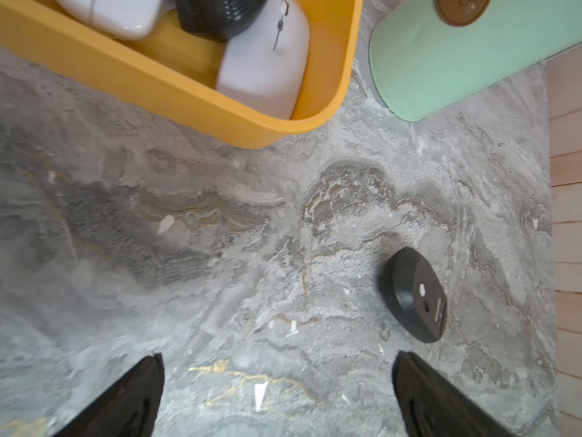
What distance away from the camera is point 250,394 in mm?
170

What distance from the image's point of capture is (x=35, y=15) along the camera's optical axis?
0.082 m

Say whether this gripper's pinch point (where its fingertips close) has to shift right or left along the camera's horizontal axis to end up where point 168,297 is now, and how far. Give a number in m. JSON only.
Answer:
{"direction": "left", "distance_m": 0.072}

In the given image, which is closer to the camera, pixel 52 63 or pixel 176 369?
pixel 52 63

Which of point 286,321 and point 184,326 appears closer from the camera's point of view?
point 184,326

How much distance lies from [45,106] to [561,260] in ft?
2.426

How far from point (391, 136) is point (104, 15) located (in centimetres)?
24.2

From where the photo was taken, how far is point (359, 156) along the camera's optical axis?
0.234 meters

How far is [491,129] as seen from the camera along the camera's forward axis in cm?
36.2

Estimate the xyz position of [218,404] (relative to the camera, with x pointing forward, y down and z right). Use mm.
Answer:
(159, 116, -49)

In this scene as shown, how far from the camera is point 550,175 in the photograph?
1.517 feet

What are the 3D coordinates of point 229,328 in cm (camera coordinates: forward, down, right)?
(16.5, 7.1, -4.3)

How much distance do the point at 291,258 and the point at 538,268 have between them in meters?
0.457

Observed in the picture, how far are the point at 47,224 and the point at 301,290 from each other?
16.3cm

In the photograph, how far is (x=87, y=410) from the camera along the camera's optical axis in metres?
0.062

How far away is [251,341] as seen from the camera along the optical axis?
0.173m

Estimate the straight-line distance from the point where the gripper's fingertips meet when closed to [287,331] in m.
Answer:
0.097

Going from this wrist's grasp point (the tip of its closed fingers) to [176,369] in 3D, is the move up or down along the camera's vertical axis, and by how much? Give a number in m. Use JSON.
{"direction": "down", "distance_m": 0.036}

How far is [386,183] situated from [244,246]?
15.8cm

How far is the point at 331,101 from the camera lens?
0.446 ft

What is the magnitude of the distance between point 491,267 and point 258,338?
0.334 m

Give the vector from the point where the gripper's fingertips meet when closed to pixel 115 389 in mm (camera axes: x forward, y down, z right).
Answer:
(-25, -5, -48)

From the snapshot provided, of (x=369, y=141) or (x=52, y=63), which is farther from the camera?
(x=369, y=141)

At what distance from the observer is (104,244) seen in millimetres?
134

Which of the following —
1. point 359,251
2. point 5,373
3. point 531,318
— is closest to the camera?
point 5,373

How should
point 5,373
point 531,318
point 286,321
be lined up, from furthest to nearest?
1. point 531,318
2. point 286,321
3. point 5,373

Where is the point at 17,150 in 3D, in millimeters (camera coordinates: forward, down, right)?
(120, -33, -141)
